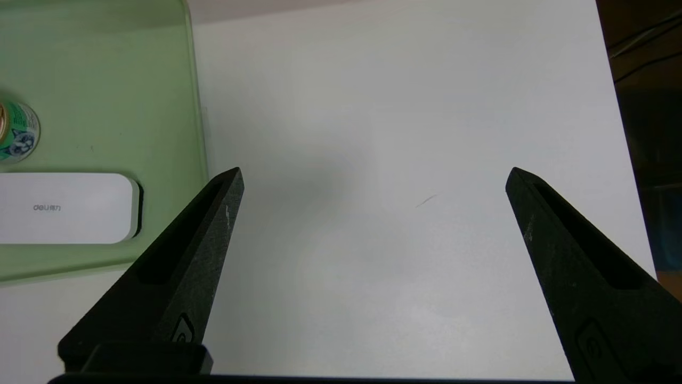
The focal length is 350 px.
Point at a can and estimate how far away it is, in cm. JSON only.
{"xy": [18, 130], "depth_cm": 30.5}
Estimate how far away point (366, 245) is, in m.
0.32
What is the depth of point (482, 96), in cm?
34.0
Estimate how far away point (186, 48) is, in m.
0.34
